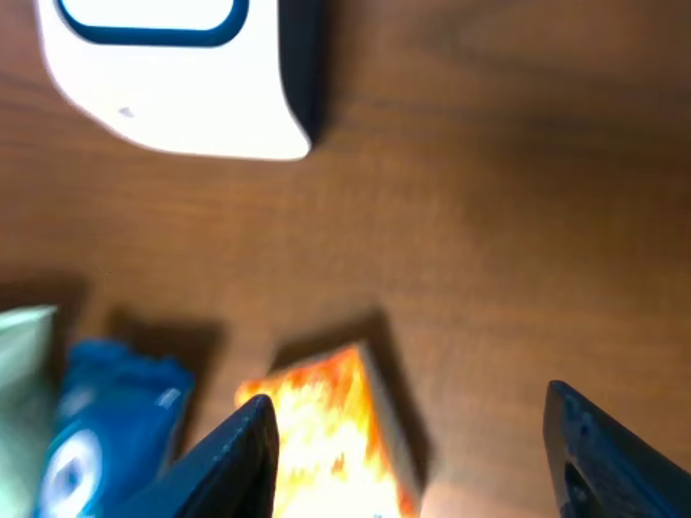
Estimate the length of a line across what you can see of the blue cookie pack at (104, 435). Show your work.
Actual span ≈ 4.7 cm
Edge pixels: (56, 424), (170, 451)
Span in pixels = √((170 - 56)² + (451 - 424)²) = 117 px
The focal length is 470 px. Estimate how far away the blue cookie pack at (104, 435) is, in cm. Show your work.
Depth = focal length · actual span / span in pixels = 470 · 4.7 / 117 = 18.9 cm
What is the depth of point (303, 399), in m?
0.180
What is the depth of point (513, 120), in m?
0.202
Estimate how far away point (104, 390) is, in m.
0.195
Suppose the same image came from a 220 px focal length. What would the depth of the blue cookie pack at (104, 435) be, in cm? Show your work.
Depth = focal length · actual span / span in pixels = 220 · 4.7 / 117 = 8.8 cm
